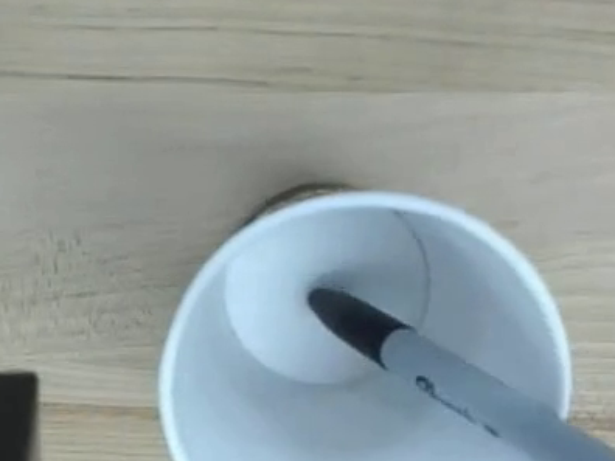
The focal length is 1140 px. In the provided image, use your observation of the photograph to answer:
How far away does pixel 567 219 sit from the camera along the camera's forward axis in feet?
1.185

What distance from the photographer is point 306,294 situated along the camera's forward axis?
0.348 m

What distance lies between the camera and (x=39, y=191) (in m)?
0.347

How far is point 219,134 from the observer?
1.143ft

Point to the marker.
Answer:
(491, 402)

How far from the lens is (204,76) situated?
13.57 inches

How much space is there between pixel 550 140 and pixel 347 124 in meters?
0.060

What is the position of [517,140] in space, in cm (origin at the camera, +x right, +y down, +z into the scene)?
(6.1, -2.6, 35.6)

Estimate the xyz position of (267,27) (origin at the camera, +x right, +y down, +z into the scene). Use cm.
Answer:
(-1.3, -6.0, 34.4)

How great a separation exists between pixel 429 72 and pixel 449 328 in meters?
0.079

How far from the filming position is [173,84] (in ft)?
1.131

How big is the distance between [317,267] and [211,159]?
4.6 cm

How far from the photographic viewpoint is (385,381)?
34.4cm

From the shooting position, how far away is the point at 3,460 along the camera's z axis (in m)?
0.126

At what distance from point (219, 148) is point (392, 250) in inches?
2.36
